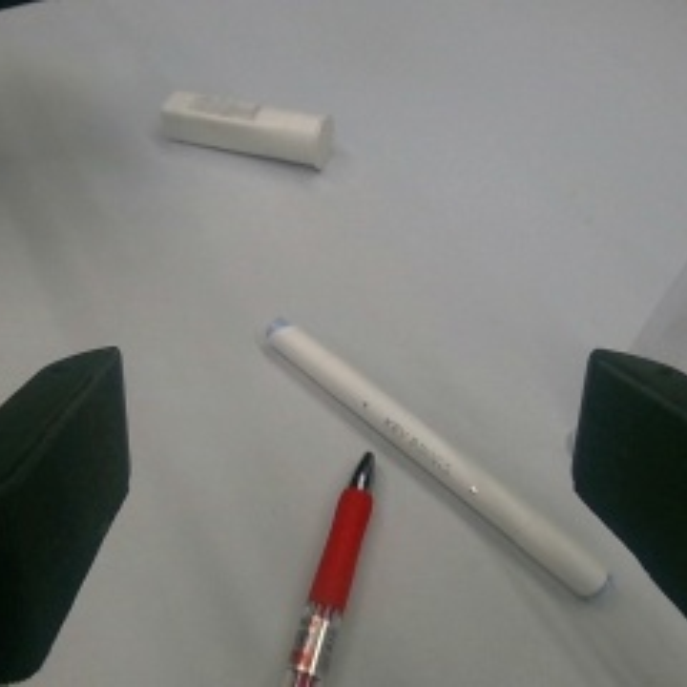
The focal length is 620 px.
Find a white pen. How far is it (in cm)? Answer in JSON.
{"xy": [533, 533], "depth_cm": 19.5}
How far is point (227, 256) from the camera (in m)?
0.286
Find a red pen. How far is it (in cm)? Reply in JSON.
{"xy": [339, 562], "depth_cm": 19.2}
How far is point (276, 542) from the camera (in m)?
0.206
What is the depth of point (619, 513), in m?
0.090
